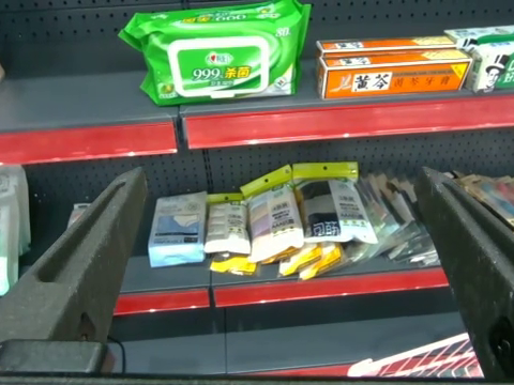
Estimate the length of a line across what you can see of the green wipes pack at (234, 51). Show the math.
Actual span ≈ 18.8 cm
Opposite edges: (145, 59), (302, 45)
Span in the image = sqrt((302 - 145)^2 + (59 - 45)^2) = 158 px
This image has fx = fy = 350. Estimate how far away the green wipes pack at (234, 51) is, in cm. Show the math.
Distance = focal length * actual span / span in the image = 350 * 18.8 / 158 = 41.6 cm
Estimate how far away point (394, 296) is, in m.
1.14
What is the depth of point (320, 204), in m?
0.77
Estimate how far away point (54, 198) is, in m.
0.90
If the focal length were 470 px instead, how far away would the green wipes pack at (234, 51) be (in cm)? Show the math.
Distance = focal length * actual span / span in the image = 470 * 18.8 / 158 = 55.9 cm
